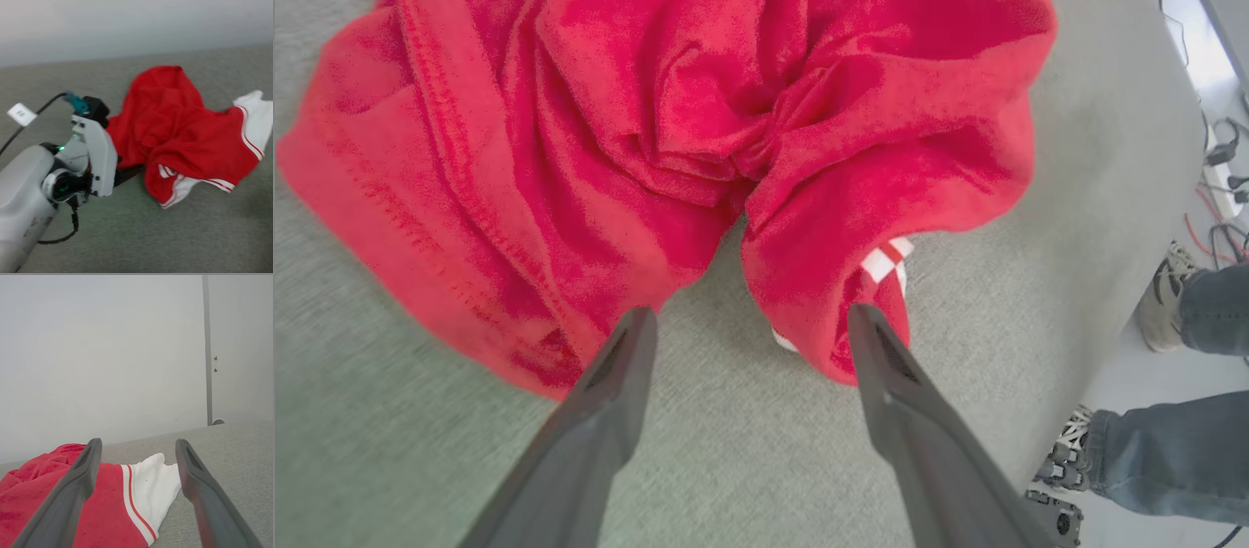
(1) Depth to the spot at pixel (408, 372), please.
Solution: 6 inches
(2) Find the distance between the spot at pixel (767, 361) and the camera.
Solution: 8 inches
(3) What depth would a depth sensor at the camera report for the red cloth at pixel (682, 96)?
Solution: 6 inches
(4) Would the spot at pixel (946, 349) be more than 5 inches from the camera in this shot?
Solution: Yep
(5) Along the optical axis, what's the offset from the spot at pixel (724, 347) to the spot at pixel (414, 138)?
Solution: -2 inches
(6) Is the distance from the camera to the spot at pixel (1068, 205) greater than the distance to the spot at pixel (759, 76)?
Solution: Yep
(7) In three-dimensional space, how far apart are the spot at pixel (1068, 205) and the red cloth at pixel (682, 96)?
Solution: 11 inches
